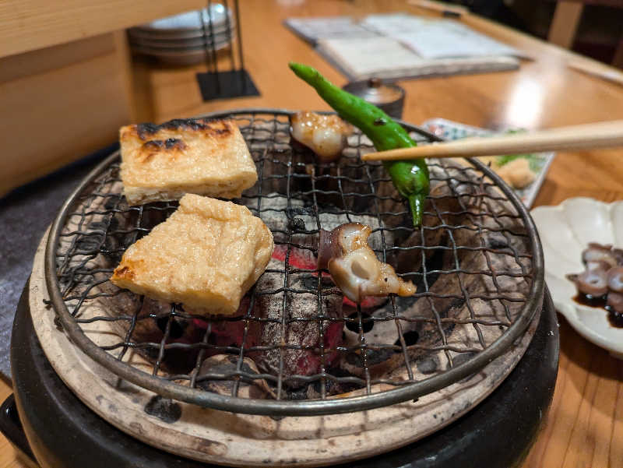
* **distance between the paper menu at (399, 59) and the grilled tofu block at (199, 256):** 44.5 centimetres
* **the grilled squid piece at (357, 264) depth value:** 24.1 centimetres
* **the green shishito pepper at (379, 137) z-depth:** 31.5 centimetres
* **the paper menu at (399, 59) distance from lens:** 61.7 centimetres
